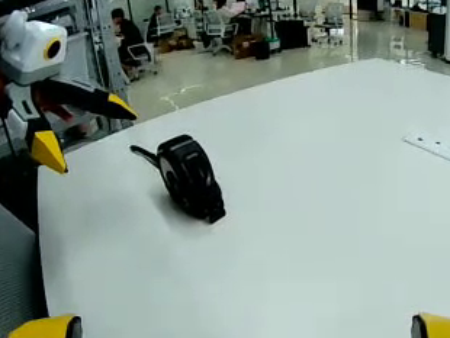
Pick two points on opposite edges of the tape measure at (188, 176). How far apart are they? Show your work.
Real size: about 11.5 cm
Edge pixels: (161, 143), (222, 216)
Apparent size = sqrt((222 - 161)^2 + (216 - 143)^2) = 95 px
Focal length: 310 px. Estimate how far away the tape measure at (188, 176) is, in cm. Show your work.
Distance from the camera = focal length * real size / apparent size = 310 * 11.5 / 95 = 37.5 cm
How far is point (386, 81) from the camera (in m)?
0.793
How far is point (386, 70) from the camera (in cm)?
91.4
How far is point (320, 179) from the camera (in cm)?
41.2
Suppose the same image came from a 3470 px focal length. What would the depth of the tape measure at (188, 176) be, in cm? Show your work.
Distance from the camera = focal length * real size / apparent size = 3470 * 11.5 / 95 = 420.1 cm
